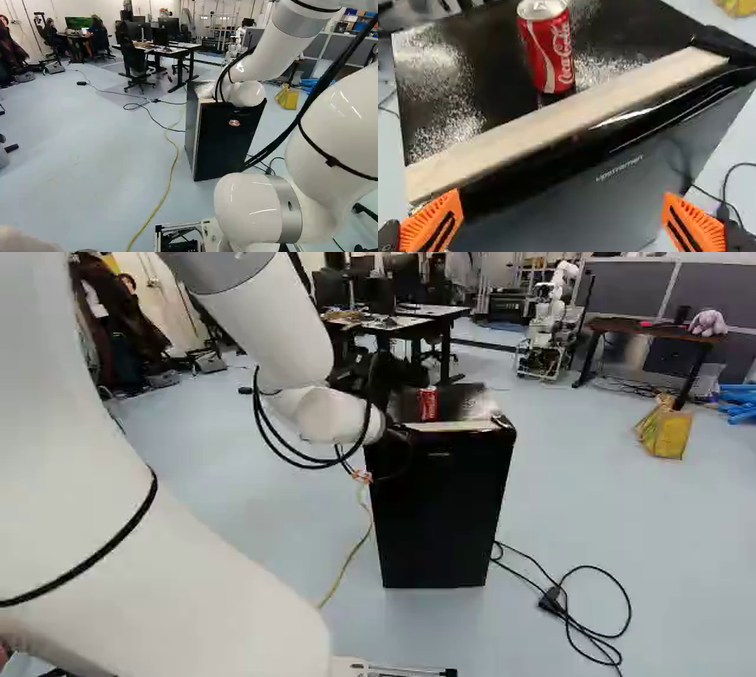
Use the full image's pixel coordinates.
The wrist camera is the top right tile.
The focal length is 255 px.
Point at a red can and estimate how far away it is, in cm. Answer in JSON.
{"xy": [550, 47], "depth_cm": 28.4}
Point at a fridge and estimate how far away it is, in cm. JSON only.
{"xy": [583, 218], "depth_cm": 41.3}
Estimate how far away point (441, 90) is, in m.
0.369
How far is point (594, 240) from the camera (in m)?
0.539
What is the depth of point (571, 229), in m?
0.425
